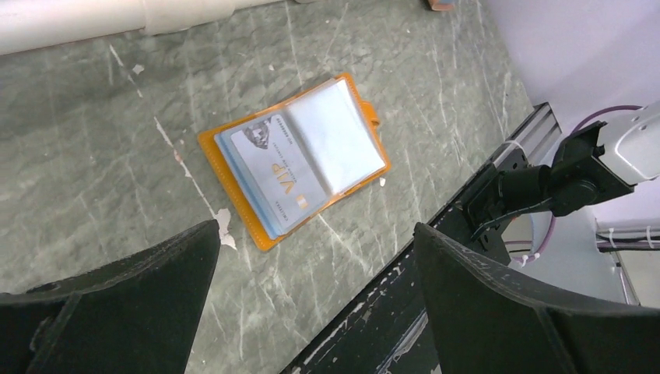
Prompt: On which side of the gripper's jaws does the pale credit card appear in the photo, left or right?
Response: left

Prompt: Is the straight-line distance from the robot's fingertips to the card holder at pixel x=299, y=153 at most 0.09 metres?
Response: no

